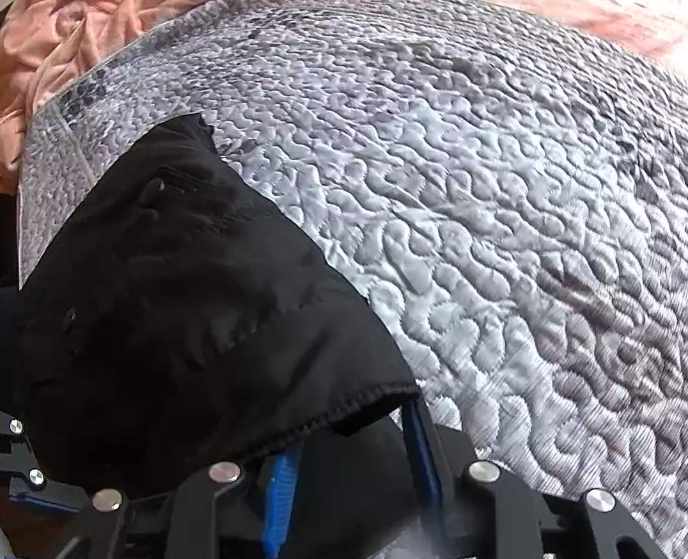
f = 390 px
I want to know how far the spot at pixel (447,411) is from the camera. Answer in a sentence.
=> The spot at pixel (447,411) appears at a camera distance of 19.7 cm.
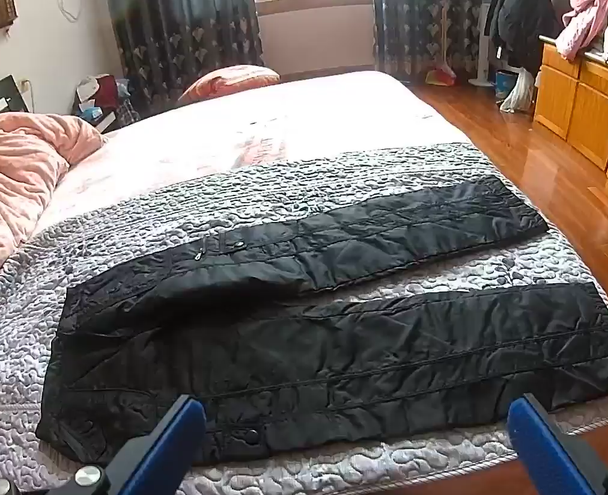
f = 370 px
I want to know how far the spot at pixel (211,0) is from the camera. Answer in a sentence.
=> The spot at pixel (211,0) appears at a camera distance of 263.5 cm.
